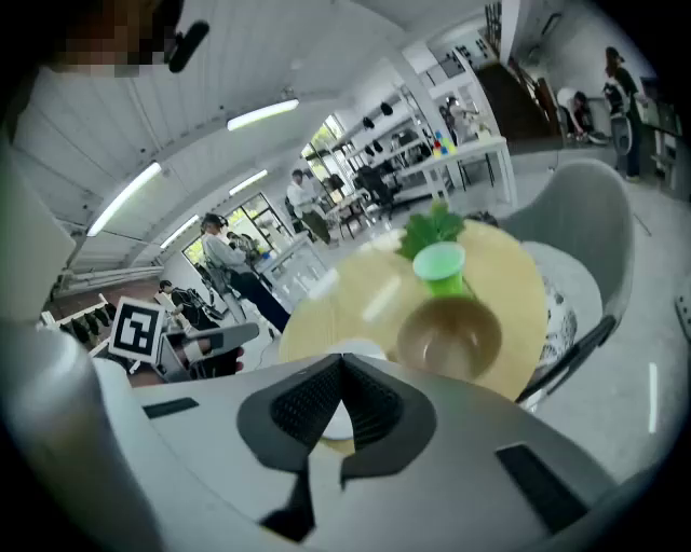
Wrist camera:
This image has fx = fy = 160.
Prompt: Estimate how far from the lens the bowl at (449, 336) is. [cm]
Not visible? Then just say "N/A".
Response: I'd say 19 cm.

